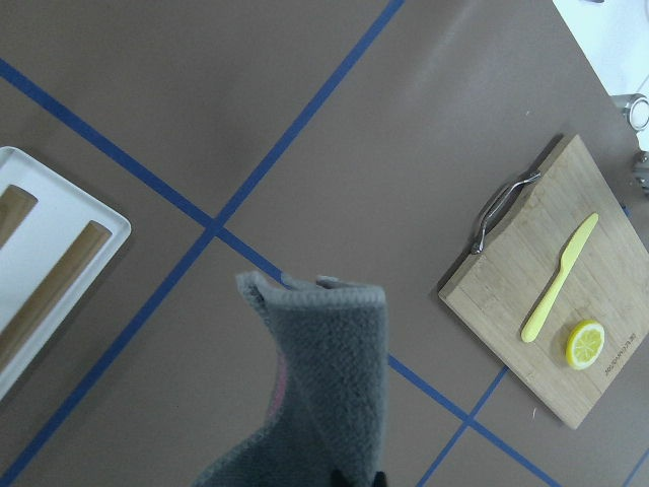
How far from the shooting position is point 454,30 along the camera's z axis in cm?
45.3

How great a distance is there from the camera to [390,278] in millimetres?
488

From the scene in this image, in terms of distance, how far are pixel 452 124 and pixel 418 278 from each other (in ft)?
0.53

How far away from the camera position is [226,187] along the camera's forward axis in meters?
0.40

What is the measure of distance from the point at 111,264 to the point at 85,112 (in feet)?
0.39

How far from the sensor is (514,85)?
49.5 cm

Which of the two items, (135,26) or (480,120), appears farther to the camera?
(480,120)

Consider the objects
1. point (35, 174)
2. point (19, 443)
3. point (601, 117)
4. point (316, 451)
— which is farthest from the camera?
point (601, 117)

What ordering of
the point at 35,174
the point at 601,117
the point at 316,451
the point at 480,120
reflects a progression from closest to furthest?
1. the point at 316,451
2. the point at 35,174
3. the point at 480,120
4. the point at 601,117

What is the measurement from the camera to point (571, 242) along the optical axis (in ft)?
1.82

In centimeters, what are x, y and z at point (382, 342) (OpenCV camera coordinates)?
(1.6, 2.6, 12.8)

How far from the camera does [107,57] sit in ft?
1.14

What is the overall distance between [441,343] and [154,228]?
334mm

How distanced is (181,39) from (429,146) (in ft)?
0.81

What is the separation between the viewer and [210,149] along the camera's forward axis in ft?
1.28

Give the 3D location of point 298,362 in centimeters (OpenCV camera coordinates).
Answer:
(-0.7, 3.2, 13.1)

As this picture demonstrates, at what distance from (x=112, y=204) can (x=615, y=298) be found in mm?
607

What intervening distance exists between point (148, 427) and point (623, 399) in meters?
0.67

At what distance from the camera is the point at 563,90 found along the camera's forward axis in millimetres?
522

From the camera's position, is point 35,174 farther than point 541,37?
No

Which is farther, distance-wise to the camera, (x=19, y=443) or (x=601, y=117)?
(x=601, y=117)

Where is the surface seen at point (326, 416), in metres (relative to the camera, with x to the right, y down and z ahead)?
(0.000, 0.047, 0.130)

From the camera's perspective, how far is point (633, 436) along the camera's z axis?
28.80 inches
